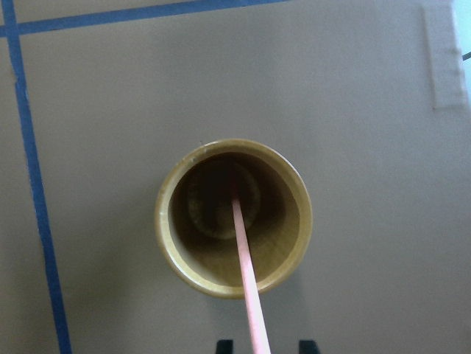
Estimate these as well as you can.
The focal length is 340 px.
(1) Is the tan cup seen at (162, 220) too wide for the robot's fingers, which open to 3 cm?
Solution: Yes
(2) in this photo, which way does the tan cup seen at (162, 220) have to slide to end up at the chopstick seen at (244, 259): right or left?
Solution: Right
